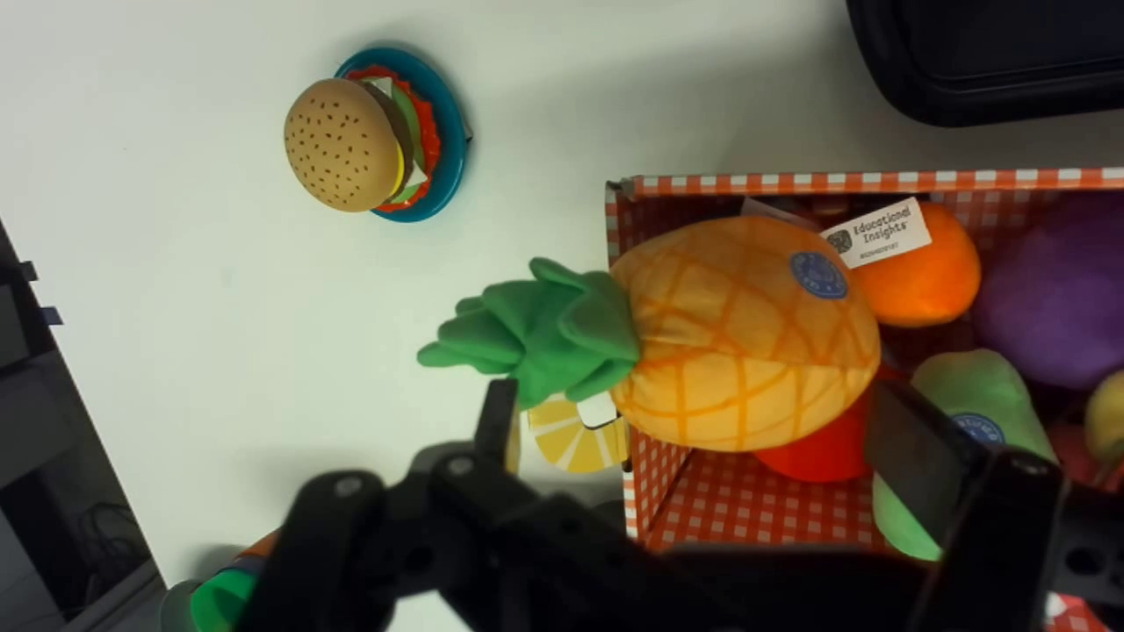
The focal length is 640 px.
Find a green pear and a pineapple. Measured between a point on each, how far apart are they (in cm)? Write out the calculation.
Green pear: pixel (975, 404), depth ≈ 25.8 cm
Pineapple: pixel (746, 325), depth ≈ 19.7 cm
Gap across the image ≈ 11.3 cm
Depth gap = 25.8 - 19.7 = 6.1 cm
Distance = √(gap across the image² + depth gap²) = √(11.3² + 6.1²) = 12.8 cm
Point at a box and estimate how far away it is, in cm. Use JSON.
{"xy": [790, 183], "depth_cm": 22.2}
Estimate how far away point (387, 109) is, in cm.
32.9
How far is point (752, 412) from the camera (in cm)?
20.0
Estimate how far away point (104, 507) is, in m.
2.04
